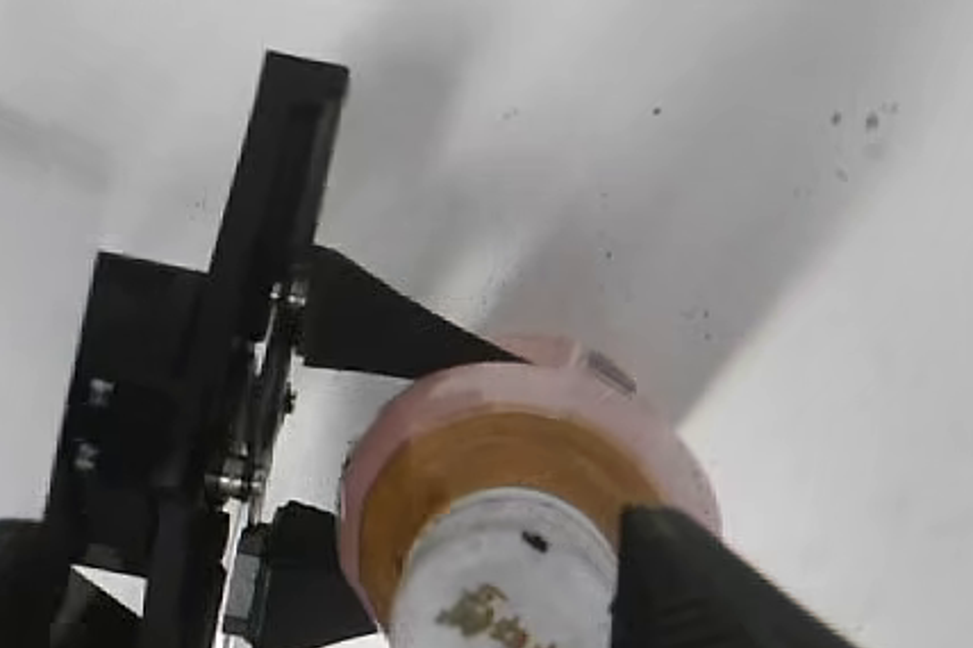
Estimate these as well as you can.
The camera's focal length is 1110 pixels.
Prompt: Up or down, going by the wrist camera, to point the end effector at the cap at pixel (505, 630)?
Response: Down.

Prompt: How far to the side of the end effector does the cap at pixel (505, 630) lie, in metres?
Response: 0.020m to the right.

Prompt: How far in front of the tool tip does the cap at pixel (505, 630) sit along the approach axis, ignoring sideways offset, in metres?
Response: 0.007m.

